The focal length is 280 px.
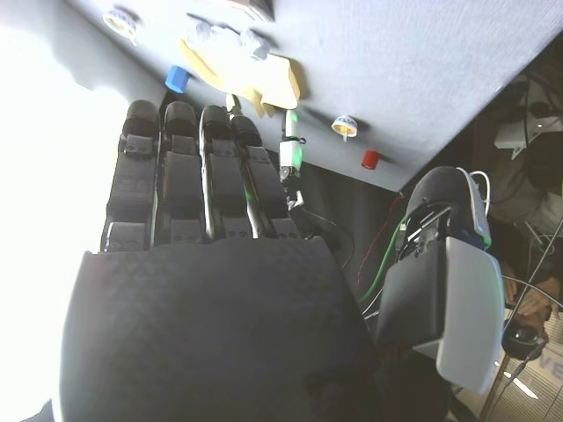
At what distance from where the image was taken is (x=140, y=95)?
2.098ft
